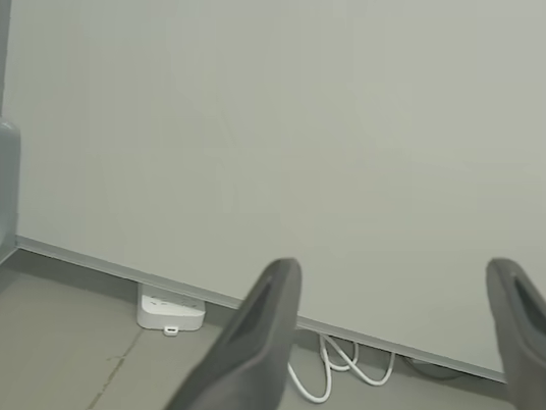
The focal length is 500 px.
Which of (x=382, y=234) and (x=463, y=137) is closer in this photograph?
(x=463, y=137)

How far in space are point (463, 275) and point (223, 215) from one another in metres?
0.36

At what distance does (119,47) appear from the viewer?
2.123 ft

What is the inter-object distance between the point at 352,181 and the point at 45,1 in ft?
1.31

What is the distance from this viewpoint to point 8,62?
68.3 cm

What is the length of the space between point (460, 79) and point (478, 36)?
0.05 m

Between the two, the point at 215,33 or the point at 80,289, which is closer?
the point at 215,33

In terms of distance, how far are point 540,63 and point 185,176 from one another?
1.560 feet

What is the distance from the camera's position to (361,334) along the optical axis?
0.79m

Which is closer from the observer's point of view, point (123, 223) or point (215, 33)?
point (215, 33)

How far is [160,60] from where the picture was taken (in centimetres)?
64.5

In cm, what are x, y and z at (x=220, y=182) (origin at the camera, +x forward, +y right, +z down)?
(70.5, -6.5, -3.0)

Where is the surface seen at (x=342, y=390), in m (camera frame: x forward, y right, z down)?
(0.786, 0.109, 0.299)

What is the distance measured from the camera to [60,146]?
2.371 ft

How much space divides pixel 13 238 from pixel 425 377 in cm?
67.5

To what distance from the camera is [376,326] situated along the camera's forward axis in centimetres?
77.8

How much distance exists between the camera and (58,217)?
775 millimetres

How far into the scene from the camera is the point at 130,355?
2.504 feet

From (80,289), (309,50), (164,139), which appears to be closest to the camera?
(309,50)

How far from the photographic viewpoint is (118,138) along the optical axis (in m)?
0.70

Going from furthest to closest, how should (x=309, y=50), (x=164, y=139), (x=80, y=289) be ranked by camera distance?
(x=80, y=289) > (x=164, y=139) > (x=309, y=50)

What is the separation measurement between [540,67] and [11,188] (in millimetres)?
701

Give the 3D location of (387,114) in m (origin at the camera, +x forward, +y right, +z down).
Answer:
(0.619, 0.143, -0.115)
